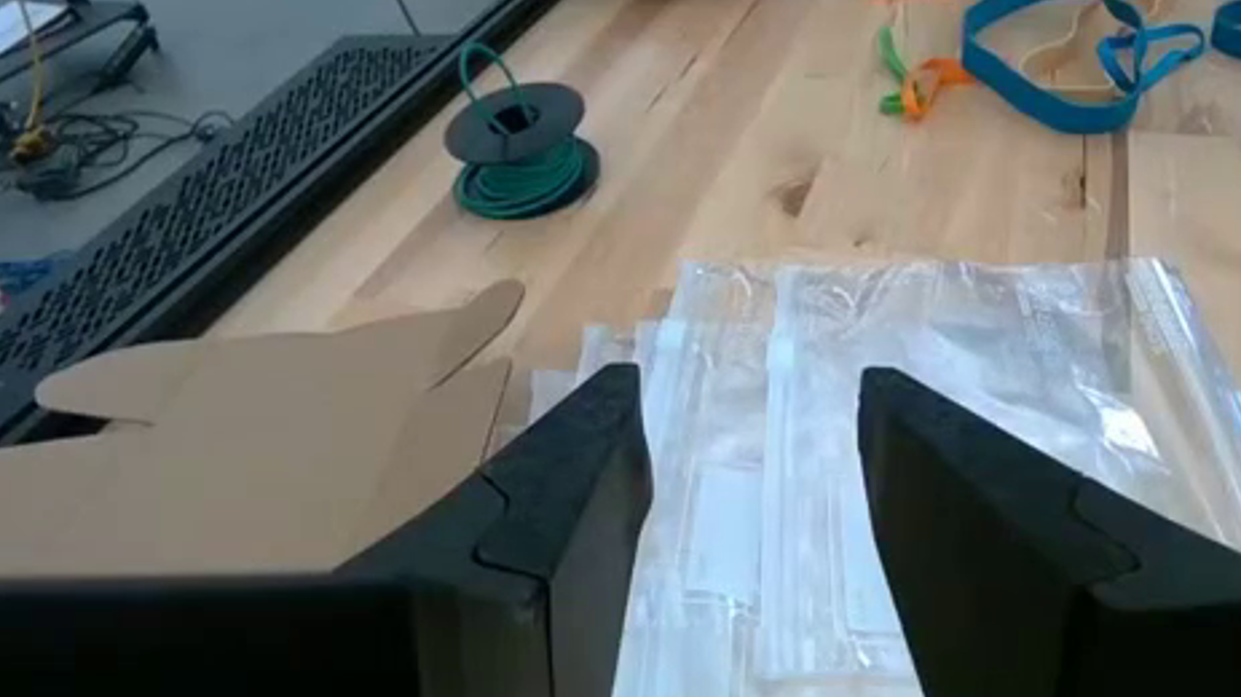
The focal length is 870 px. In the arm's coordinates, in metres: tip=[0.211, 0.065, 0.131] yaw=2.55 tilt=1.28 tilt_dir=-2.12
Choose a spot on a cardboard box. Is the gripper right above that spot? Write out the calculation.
Cardboard box: at (304, 435)
Spot straight below the gripper: below the picture
Offset right in the picture: about -0.143 m
Offset up in the picture: about 0.106 m
Picture right, in the arm's axes = (cos(yaw), sin(yaw)) = (cos(2.55), sin(2.55)) = (-0.830, 0.558)
Picture up, in the arm's axes = (-sin(yaw), cos(yaw)) = (-0.558, -0.830)
Move = offset right * picture right + offset up * picture up = -0.143 * (-0.830, 0.558) + 0.106 * (-0.558, -0.830) = (0.060, -0.168) m
Target = tip + move = (0.211, 0.065) + (0.060, -0.168) = (0.271, -0.103) m
Length of the move = sqrt(0.060^2 + (-0.168)^2) = 0.178 m
Lined up (within 0.02 m)? 0.178 >= 0.02, so no
